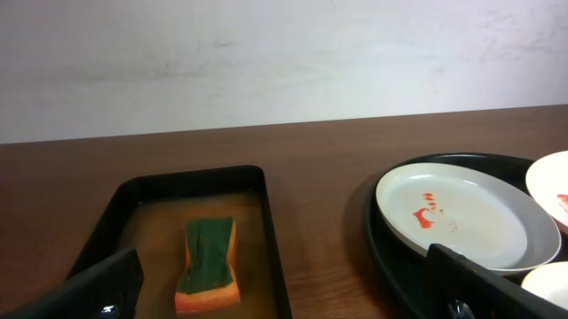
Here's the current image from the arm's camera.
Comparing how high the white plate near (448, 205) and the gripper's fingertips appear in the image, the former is higher.
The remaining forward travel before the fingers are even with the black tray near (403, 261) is 14.7 centimetres.
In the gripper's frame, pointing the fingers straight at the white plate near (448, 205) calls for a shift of 21.1 centimetres right and 14.2 centimetres down.
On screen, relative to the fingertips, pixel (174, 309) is lower.
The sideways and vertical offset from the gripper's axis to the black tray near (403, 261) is 12.2 centimetres right and 15.0 centimetres down.
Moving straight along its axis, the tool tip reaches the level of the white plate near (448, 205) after 23.5 centimetres.
